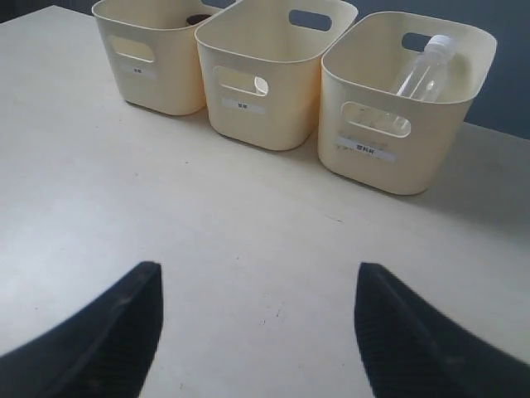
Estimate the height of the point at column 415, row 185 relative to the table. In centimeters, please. 2.0 centimetres
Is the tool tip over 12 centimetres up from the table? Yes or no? Yes
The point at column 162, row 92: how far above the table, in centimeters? 4.3 centimetres
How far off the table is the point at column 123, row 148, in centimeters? 0.0 centimetres
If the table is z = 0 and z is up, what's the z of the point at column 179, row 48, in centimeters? 11.6 centimetres
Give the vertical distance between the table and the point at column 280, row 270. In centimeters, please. 0.0 centimetres
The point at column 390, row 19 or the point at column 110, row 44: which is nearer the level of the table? The point at column 110, row 44
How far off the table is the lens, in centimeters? 35.5 centimetres
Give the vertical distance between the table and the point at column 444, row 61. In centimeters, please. 9.7 centimetres
